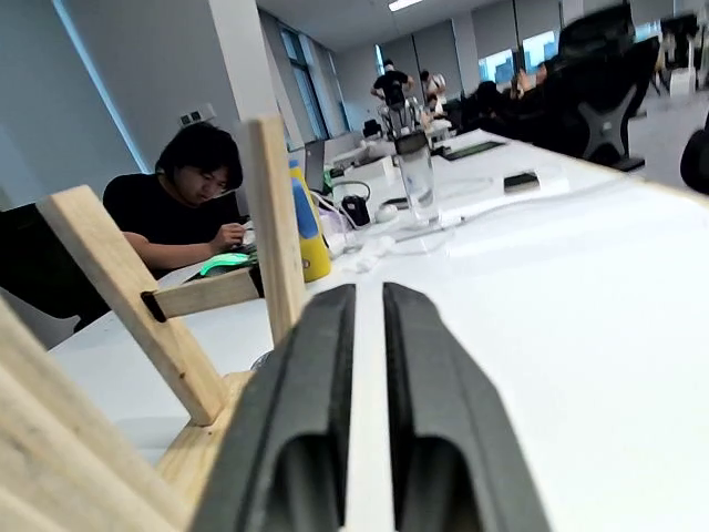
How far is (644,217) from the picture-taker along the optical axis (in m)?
0.43

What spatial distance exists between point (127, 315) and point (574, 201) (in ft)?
2.05

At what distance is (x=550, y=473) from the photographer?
7.84 inches

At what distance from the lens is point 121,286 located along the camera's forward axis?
0.25 m

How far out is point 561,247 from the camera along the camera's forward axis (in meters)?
0.43

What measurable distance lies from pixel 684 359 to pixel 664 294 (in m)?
0.09

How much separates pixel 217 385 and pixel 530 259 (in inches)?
15.28

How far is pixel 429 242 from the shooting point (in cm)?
59.1

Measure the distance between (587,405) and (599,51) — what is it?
165.8 cm

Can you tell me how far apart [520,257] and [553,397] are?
0.789ft

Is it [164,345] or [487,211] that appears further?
[487,211]

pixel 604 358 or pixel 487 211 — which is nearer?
pixel 604 358

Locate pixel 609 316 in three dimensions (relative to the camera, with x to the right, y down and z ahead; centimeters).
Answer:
(22.1, 2.9, 29.6)

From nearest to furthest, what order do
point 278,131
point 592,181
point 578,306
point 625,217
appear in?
point 278,131
point 578,306
point 625,217
point 592,181

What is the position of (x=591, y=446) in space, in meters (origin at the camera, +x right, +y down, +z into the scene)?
(0.142, 0.099, 0.206)

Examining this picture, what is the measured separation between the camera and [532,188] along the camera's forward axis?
2.182ft

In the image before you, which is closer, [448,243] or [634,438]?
[634,438]

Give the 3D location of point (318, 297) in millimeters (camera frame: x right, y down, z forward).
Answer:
(-11, 4, 90)

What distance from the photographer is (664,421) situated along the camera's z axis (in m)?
0.20

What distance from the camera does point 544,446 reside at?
0.21m

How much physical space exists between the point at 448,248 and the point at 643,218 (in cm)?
24.8

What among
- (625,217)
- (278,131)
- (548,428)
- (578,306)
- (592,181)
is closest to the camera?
(278,131)

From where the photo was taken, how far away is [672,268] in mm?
325
